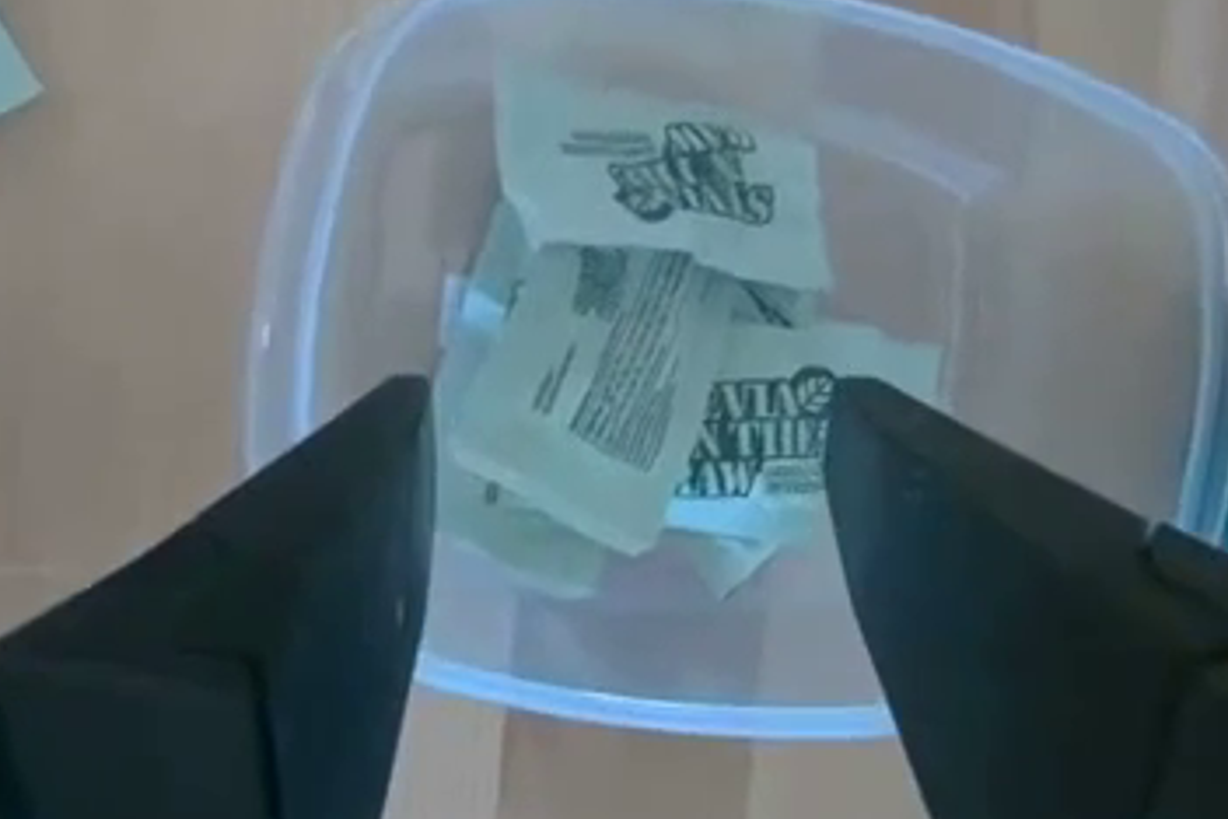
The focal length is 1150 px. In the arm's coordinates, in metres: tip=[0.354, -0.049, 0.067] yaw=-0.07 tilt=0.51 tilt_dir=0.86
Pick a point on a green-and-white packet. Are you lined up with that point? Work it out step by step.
Green-and-white packet: at (586, 404)
Where the gripper would land: (431, 401)
Offset right in the picture ≈ 0.021 m
Offset up in the picture ≈ 0.000 m
Picture right, in the arm's axes = (cos(yaw), sin(yaw)) = (cos(-0.07), sin(-0.07)) = (0.998, -0.070)
Picture up, in the arm's axes = (-sin(yaw), cos(yaw)) = (0.070, 0.998)
Move = offset right · picture right + offset up · picture up = 0.021 · (0.998, -0.070) + 0.000 · (0.070, 0.998) = (0.021, -0.001) m
Target = tip + move = (0.354, -0.049) + (0.021, -0.001) = (0.375, -0.050) m
Length of the move = √(0.021² + (-0.001)²) = 0.021 m
Lined up (within 0.02 m)? 0.021 ≥ 0.02, so no
